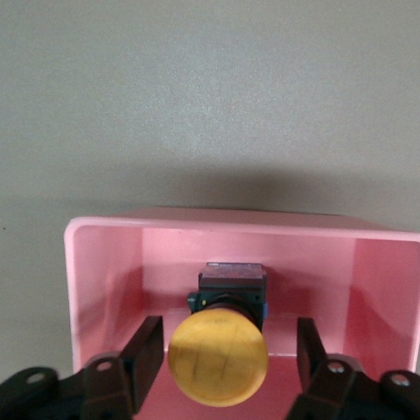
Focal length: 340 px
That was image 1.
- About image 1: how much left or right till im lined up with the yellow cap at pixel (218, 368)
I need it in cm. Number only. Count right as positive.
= -0.3
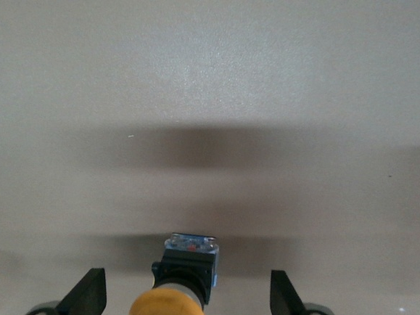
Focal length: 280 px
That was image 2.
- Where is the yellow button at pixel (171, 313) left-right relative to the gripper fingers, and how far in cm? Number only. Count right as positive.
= -0.7
